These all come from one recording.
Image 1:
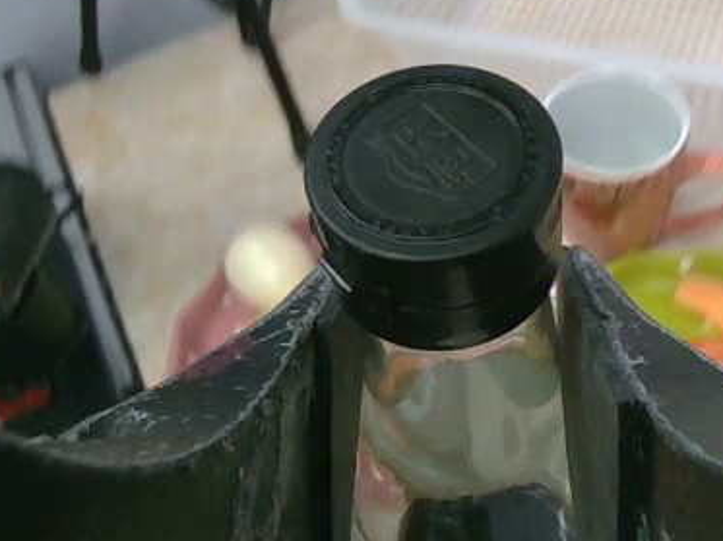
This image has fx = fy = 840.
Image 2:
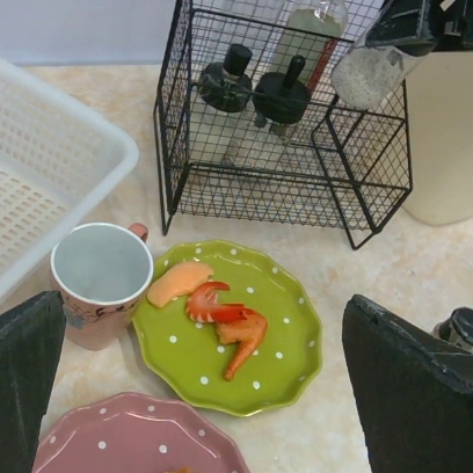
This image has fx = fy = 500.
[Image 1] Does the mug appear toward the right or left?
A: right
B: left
A

